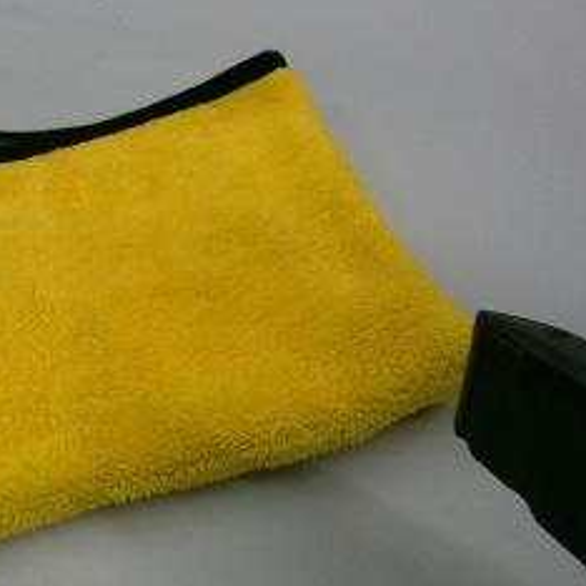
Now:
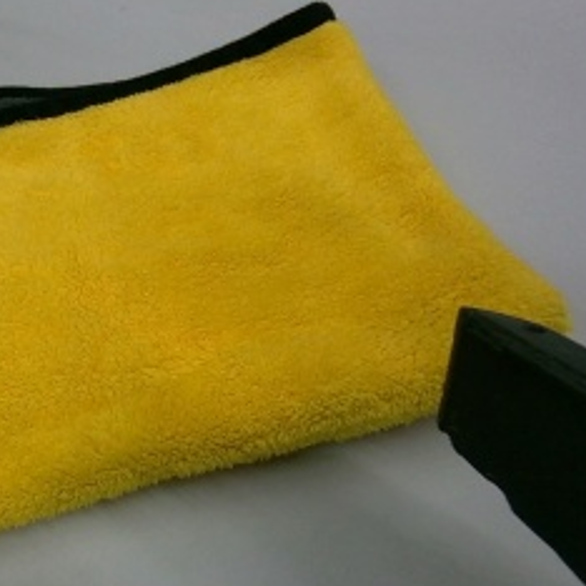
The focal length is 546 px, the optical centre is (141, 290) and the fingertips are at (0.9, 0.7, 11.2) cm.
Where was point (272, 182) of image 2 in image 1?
[221, 219]
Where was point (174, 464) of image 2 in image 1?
[108, 490]
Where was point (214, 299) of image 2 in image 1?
[158, 331]
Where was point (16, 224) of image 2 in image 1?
out of view
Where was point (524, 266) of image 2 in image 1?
[444, 299]
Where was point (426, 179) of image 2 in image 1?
[365, 215]
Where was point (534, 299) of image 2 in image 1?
[449, 330]
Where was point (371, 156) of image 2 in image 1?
[315, 194]
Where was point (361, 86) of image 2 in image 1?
[308, 128]
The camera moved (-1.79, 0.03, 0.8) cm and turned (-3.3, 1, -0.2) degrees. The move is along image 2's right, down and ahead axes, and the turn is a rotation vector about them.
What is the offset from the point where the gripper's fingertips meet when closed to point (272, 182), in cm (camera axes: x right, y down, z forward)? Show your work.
Match in image 1: (221, 219)
Lens distortion: small
Without the rotation = (221, 219) rotated by (3.3, -1, 0.2) degrees = (212, 187)
Disparity in x = 212 - 272 = -60 px
Pixels from centre = 212 - 141 = 71 px
Depth = (focal length * move right - pixels from centre * move ahead) / disparity = (546 * (-1.79) - 71 * 0.8) / (-60) = (-977.34 - 56.8) / (-60) = -1034.14 / (-60) = 17.2 cm
Right of the camera = (x - centre x) * depth / focal length = (272 - 141) * 17.2 / 546 = 4.1 cm
Down from the camera = (y - centre y) * depth / focal length = (182 - 290) * 17.2 / 546 = -3.4 cm
Offset = (right, down, depth) - fingertips = (4.1, -3.4, 17.2) - (0.9, 0.7, 11.2) = (3.2, -4.1, 6.0) cm
If I closed now, would that point be between the fingertips? no
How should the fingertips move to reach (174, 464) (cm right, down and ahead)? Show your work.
Match in image 1: (108, 490)
Lens distortion: small
Without the rotation = (108, 490) rotated by (3.3, -1, 0.2) degrees = (99, 455)
Disparity in x = 99 - 174 = -75 px
Pixels from centre = 99 - 141 = -42 px
Depth = (focal length * move right - pixels from centre * move ahead) / disparity = (546 * (-1.79) - (-42) * 0.8) / (-75) = (-977.34 - (-33.6)) / (-75) = -943.74 / (-75) = 12.6 cm
Right of the camera = (x - centre x) * depth / focal length = (174 - 141) * 12.6 / 546 = 0.8 cm
Down from the camera = (y - centre y) * depth / focal length = (464 - 290) * 12.6 / 546 = 4.0 cm
Offset = (right, down, depth) - fingertips = (0.8, 4.0, 12.6) - (0.9, 0.7, 11.2) = (-0.1, 3.3, 1.4) cm
If I closed now, would that point be between the fingertips? no
